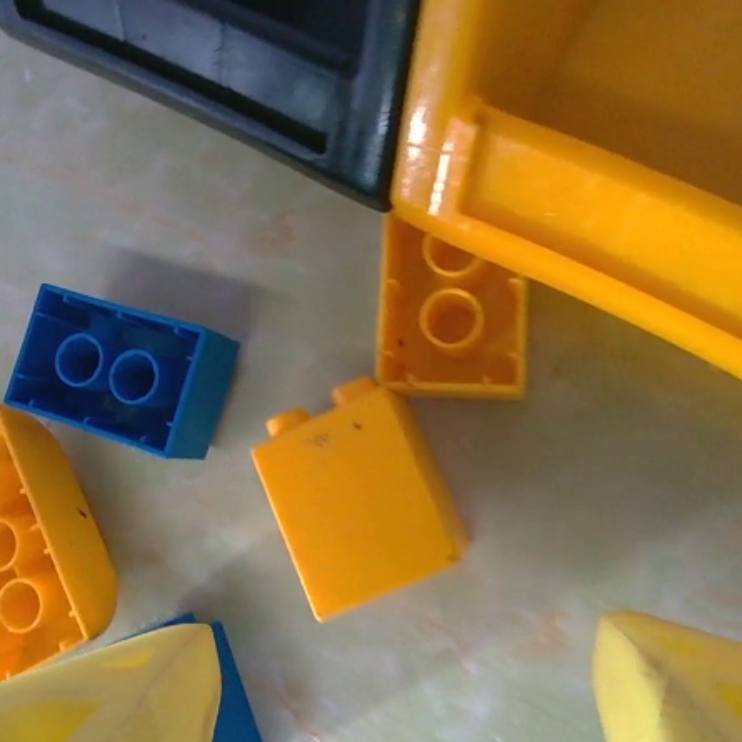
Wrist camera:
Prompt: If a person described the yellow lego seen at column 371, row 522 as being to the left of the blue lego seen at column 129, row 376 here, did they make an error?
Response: Yes

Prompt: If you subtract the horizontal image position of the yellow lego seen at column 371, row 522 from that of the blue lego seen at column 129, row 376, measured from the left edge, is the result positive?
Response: No

